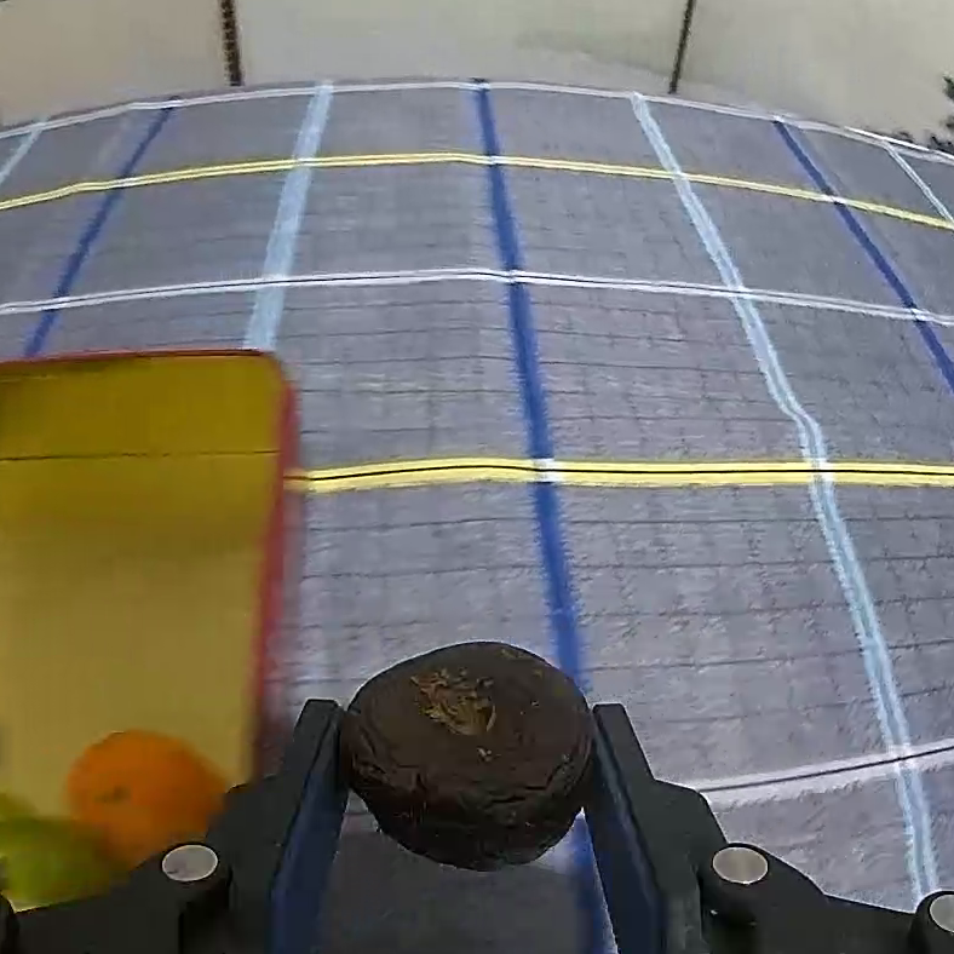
(1) Confirm or deny: the dark brown round fruit at [467, 748] is wider than 7.1 centimetres. True or false?
Solution: False.
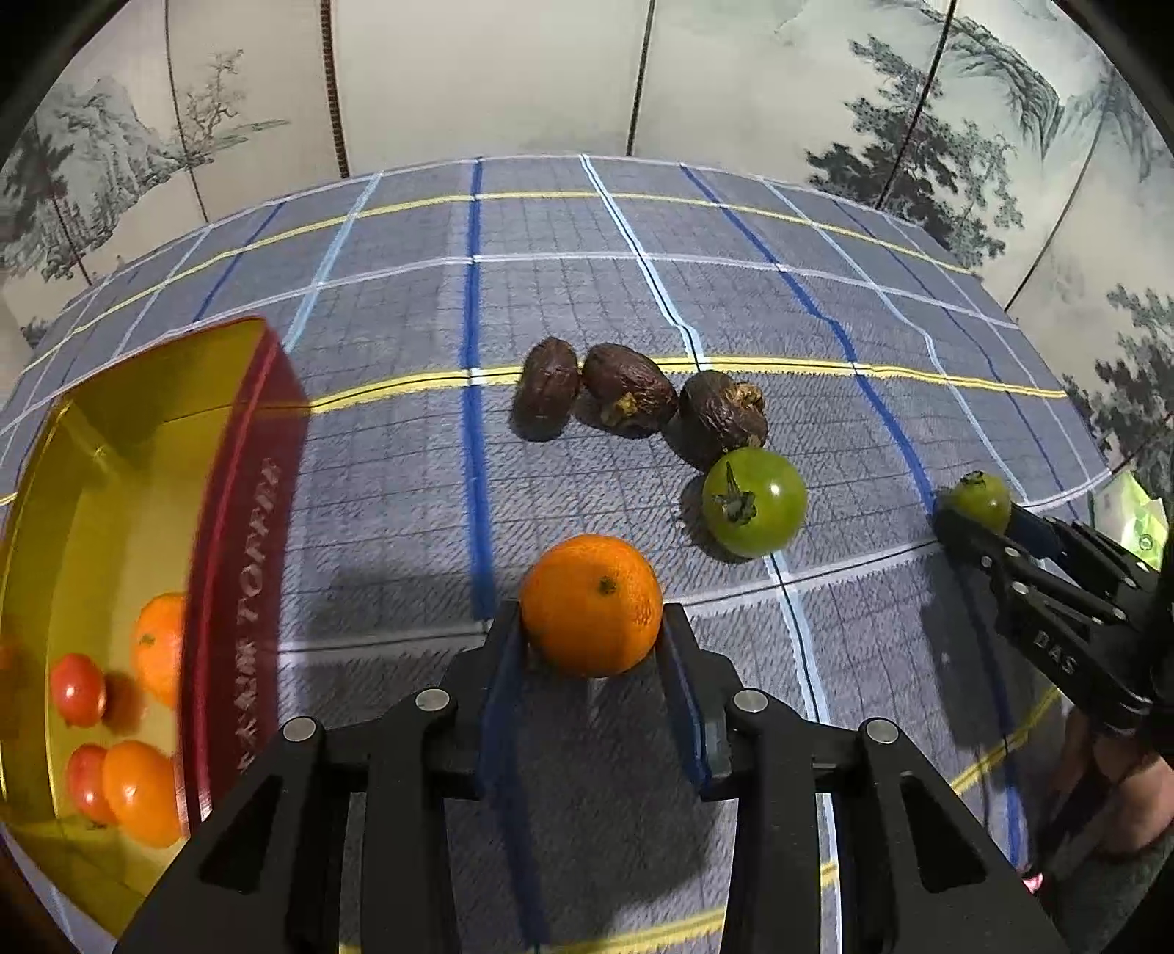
(2) Confirm or deny: the orange at [593, 601] is wider than 2.3 centimetres. True or false?
Solution: True.
